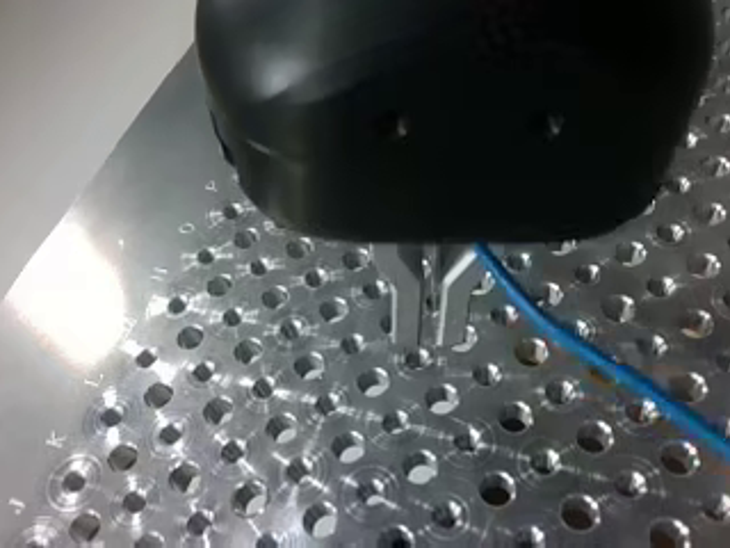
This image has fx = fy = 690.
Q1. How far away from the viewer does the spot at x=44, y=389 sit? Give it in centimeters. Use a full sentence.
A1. In camera coordinates, the spot at x=44, y=389 has a depth of 21.2 centimetres.

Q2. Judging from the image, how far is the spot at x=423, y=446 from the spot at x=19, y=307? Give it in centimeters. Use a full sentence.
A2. The real-world distance between the spot at x=423, y=446 and the spot at x=19, y=307 is approximately 14.5 centimetres.

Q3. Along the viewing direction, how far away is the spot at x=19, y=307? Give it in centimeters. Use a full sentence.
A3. The spot at x=19, y=307 is at a depth of 23.3 centimetres.

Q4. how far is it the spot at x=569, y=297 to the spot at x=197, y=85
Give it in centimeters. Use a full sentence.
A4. Measured point to point, the spot at x=569, y=297 and the spot at x=197, y=85 are 17.6 centimetres apart.

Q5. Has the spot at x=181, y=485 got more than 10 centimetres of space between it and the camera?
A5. Yes

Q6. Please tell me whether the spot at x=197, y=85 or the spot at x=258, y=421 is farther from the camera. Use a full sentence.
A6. Of the pair the spot at x=197, y=85 and the spot at x=258, y=421, the one farther out is the spot at x=197, y=85.

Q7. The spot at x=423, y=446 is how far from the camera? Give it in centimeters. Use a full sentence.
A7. From the viewpoint of this photo, the spot at x=423, y=446 is 18.1 centimetres away.

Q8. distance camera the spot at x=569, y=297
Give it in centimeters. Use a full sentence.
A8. The spot at x=569, y=297 lies at roughly 20.0 centimetres from the camera.

